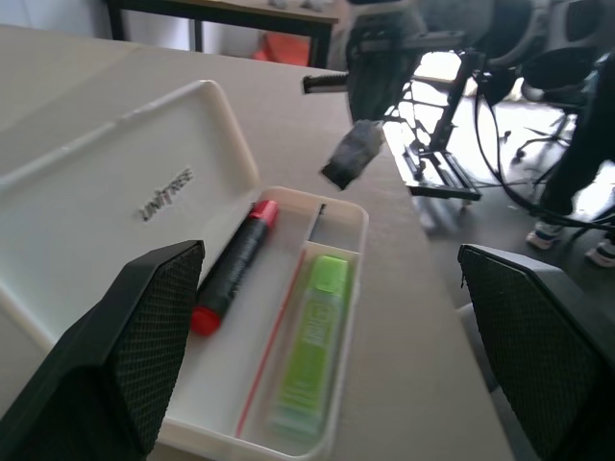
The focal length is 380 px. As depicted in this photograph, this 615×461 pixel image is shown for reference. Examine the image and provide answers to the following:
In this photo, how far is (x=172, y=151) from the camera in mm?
221

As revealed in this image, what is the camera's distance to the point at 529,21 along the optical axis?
12.34 inches

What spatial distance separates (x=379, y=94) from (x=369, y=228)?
0.104 metres

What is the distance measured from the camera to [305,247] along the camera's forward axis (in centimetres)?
25.4

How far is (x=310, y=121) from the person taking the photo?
0.464 m

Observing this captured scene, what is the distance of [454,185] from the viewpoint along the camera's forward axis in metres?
1.492

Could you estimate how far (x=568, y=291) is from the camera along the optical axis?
0.068 metres

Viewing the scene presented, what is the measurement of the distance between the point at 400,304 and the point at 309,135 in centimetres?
24.8

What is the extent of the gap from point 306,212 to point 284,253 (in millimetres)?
50

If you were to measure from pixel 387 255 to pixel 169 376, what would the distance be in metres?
0.218

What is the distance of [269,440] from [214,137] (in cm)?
19.2

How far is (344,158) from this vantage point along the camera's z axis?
254 mm

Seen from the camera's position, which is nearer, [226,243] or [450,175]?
[226,243]

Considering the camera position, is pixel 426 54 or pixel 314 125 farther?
pixel 314 125

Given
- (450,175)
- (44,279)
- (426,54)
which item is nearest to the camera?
(44,279)

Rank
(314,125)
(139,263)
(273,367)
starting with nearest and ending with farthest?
1. (139,263)
2. (273,367)
3. (314,125)

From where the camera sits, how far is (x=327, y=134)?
1.433 feet

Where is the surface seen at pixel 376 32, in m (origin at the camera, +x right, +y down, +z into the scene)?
(0.050, -0.145, 0.274)

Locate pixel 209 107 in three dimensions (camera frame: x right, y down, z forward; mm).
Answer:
(-67, -86, 261)

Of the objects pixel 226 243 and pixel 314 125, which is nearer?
pixel 226 243

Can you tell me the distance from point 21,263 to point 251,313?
0.114m

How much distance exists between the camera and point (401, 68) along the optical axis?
0.286 meters

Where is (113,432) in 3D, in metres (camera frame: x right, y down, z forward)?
(-0.032, 0.033, 0.061)
